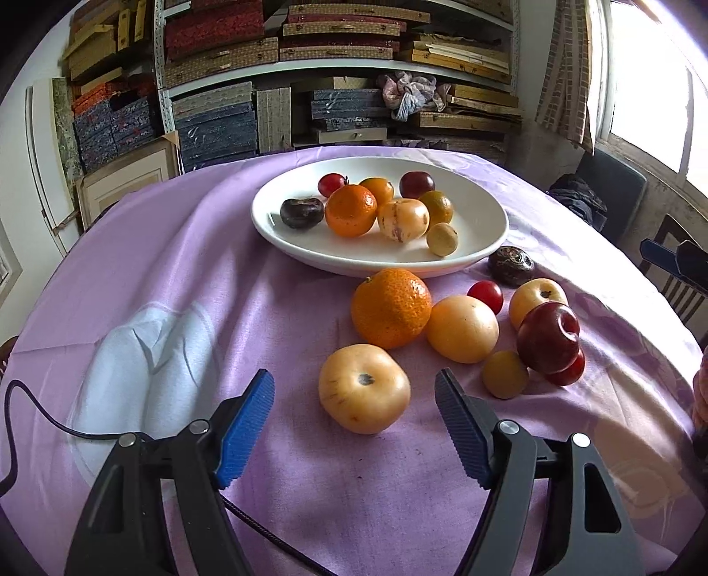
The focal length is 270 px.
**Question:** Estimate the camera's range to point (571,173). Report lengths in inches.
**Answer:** roughly 38.8 in

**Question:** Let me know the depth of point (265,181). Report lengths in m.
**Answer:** roughly 0.378 m

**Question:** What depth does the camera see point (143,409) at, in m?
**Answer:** roughly 0.123 m

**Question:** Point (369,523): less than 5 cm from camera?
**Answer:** no

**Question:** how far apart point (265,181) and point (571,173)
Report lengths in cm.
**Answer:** roughly 151.9 cm

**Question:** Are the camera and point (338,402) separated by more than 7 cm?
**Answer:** yes

